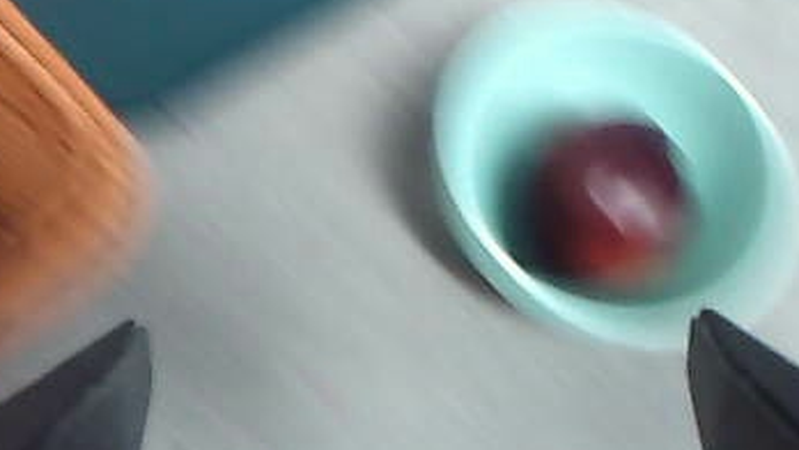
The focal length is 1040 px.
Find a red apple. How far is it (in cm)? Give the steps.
Location: (607, 196)
Opposite edges: (610, 122), (610, 290)
Size in the image = 290 - 122 = 168 px
True size ≈ 5.7 cm
Depth = focal length · true size / size in the image = 1040 · 5.7 / 168 = 35.3 cm
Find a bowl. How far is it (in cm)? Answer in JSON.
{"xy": [552, 65], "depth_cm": 39.6}
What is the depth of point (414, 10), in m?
0.427
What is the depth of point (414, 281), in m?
0.371
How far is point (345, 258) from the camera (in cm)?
36.8
